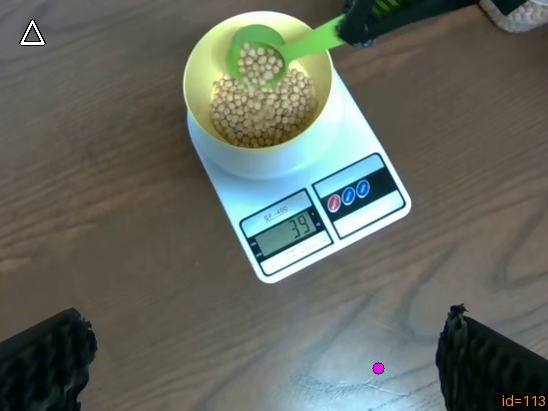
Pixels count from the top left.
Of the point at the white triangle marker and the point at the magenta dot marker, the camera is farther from the point at the white triangle marker.
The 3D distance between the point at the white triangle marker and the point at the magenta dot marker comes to 50.4 cm.
